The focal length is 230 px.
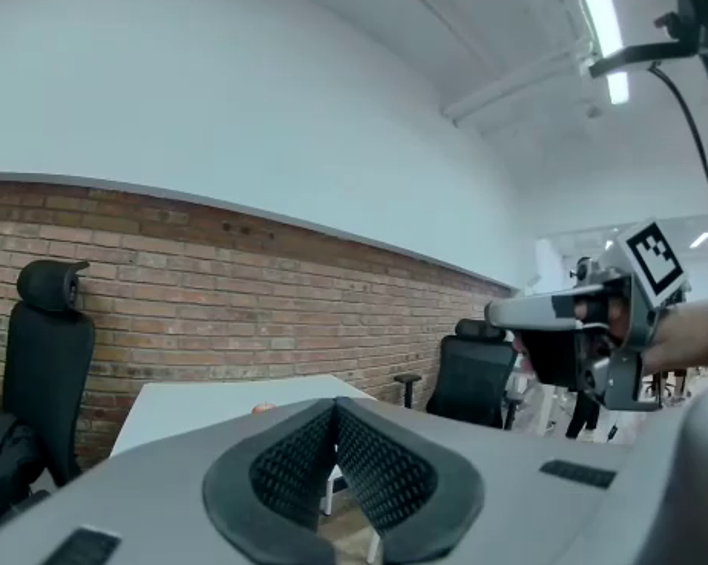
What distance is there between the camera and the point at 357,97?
42.91 inches

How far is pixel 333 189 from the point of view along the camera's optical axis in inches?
37.53

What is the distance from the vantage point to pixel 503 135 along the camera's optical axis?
90.81 inches

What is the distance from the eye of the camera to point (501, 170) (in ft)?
8.470

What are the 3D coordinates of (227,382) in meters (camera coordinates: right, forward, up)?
(-0.477, 0.758, -0.378)

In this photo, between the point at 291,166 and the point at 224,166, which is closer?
the point at 224,166

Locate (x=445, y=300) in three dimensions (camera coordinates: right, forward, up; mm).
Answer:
(698, 1714, -137)

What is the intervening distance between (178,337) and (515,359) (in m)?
1.747

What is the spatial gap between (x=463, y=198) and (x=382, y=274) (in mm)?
1060

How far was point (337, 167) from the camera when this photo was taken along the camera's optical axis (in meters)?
0.975

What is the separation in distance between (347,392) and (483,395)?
948mm

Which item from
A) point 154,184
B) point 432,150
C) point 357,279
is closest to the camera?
point 154,184

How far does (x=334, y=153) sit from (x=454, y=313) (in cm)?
147.3

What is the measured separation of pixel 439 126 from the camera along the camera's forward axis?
5.341 feet

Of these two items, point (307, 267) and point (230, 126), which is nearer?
point (230, 126)

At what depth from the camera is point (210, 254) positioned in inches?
29.89

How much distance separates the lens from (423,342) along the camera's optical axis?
4.979 feet

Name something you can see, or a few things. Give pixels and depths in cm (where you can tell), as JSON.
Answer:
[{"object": "black office chair", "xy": [49, 363]}, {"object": "brick wall", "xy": [230, 288], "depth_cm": 79.9}]
